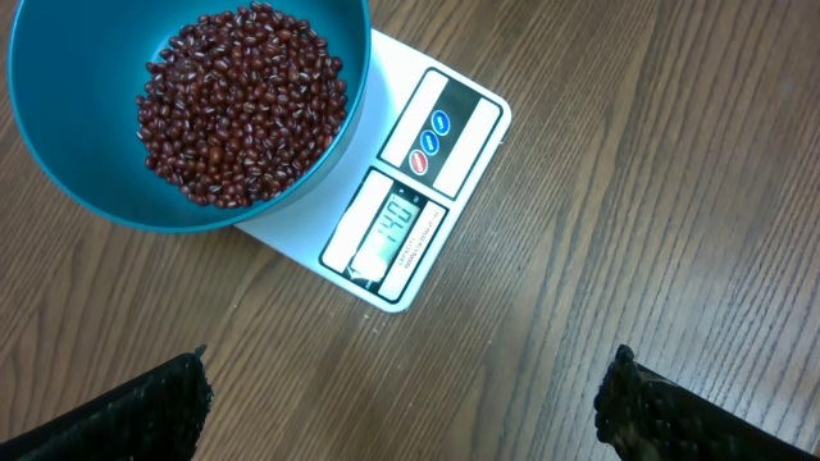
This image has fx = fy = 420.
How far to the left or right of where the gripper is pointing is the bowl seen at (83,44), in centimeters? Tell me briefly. Looks like 17.0 centimeters left.
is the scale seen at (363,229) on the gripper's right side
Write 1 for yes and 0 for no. 0
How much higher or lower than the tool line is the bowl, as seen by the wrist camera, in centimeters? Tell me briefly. 6.6 centimeters up in the wrist view.
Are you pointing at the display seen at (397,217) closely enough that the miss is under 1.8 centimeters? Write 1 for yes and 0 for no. 0
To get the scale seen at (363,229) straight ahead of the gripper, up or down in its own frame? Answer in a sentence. Move the gripper down.
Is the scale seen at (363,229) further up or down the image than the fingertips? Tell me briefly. In the image, the scale seen at (363,229) appears further up.
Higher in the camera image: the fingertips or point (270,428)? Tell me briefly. In the camera image, the fingertips appear higher than point (270,428).
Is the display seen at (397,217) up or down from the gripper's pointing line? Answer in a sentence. The gripper should go down.
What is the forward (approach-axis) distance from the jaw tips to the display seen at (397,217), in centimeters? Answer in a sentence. It's 16.3 centimeters.
